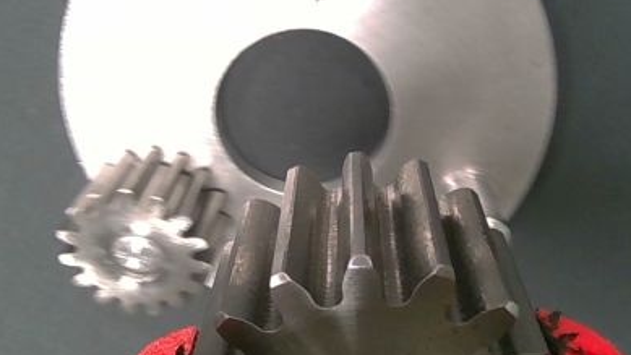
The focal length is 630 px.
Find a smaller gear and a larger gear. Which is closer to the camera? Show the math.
Smaller gear: pixel (146, 221), depth ≈ 16.3 cm
Larger gear: pixel (369, 352), depth ≈ 8.0 cm
Comparison: 8.0 < 16.3
Closer to the camera: larger gear
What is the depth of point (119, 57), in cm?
17.1
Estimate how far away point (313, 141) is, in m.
0.18
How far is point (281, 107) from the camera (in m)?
0.18
